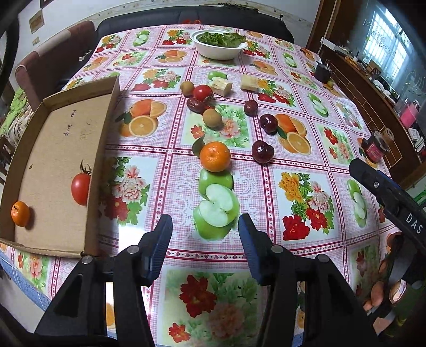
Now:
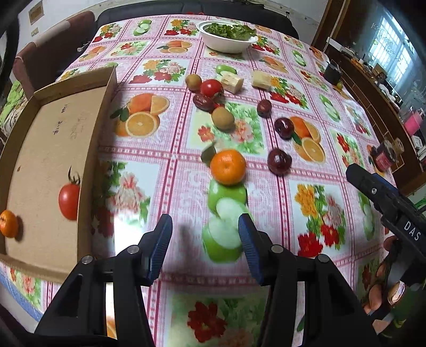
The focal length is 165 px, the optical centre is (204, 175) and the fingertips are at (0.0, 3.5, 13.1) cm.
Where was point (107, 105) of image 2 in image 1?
[112, 111]
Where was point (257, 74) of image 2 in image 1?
[246, 78]
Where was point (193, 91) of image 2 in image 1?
[187, 96]
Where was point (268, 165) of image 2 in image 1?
[253, 156]
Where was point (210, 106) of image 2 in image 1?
[202, 108]
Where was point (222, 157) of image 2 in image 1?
[209, 148]
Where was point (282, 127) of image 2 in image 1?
[266, 122]
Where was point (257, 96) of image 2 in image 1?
[245, 98]
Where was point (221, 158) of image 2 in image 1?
[208, 149]
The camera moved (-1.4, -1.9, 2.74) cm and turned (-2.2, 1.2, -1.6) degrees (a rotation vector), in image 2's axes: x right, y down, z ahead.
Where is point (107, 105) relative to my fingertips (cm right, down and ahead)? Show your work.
Match in image 1: (112, 111)
Lens distortion: too large to triangulate
Depth by eye ≈ 18.7 cm
Right of the camera ≈ -13.7 cm
Down from the camera ≈ -9.7 cm
Offset = (right, down, depth) − fingertips = (-13.7, -9.7, 18.7) − (0.0, 3.5, 13.1) = (-13.7, -13.2, 5.6) cm
Is that point where the fingertips would close? no
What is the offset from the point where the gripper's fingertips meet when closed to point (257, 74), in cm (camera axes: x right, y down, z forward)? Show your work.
Match in image 1: (246, 78)
Lens distortion: too large to triangulate
Depth by eye ≈ 23.2 cm
Right of the camera ≈ 8.9 cm
Down from the camera ≈ -17.1 cm
Offset = (right, down, depth) − fingertips = (8.9, -17.1, 23.2) − (0.0, 3.5, 13.1) = (8.9, -20.6, 10.1) cm
Is that point where the fingertips would close? no
